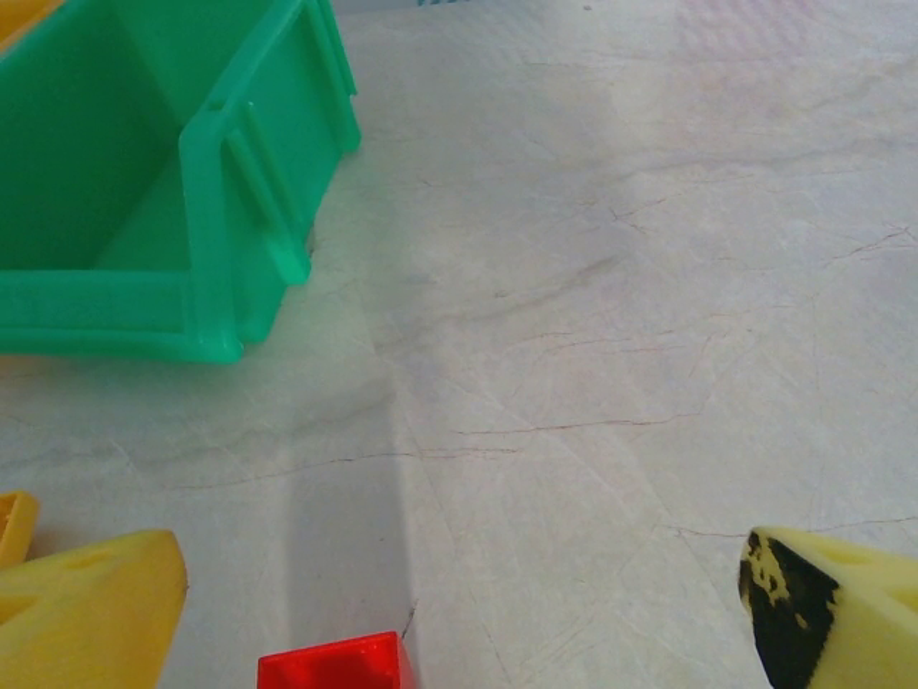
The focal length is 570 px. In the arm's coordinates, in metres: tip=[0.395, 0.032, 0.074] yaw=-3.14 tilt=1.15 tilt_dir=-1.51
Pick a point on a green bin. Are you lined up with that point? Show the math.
Green bin: at (144, 216)
Spot straight below the gripper: (495, 643)
Offset right in the image ~ -0.161 m
Offset up in the image ~ 0.191 m
Image right, in the arm's axes = (cos(yaw), sin(yaw)) = (cos(-3.14), sin(-3.14)) = (-1.000, -0.002)
Image up, in the arm's axes = (-sin(yaw), cos(yaw)) = (0.002, -1.000)
Move = offset right * image right + offset up * image up = -0.161 * (-1.000, -0.002) + 0.191 * (0.002, -1.000) = (0.161, -0.191) m
Goal = tip + move = (0.395, 0.032) + (0.161, -0.191) = (0.556, -0.159) m
Length of the move = sqrt(0.161**2 + (-0.191)**2) = 0.250 m
Lined up (within 0.02 m)? 0.250 >= 0.02, so no
